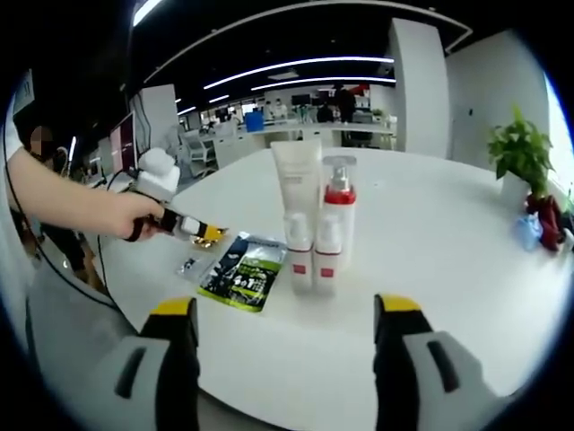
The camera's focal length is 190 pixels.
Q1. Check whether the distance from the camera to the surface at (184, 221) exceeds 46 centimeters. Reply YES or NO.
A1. NO

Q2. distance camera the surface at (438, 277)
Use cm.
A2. 21.2 centimeters

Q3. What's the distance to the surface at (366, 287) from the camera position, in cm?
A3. 23.2 centimeters

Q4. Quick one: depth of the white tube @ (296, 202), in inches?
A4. 9.2 inches

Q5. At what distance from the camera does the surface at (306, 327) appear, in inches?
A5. 7.7 inches

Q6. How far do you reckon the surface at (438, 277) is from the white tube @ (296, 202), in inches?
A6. 10.1 inches

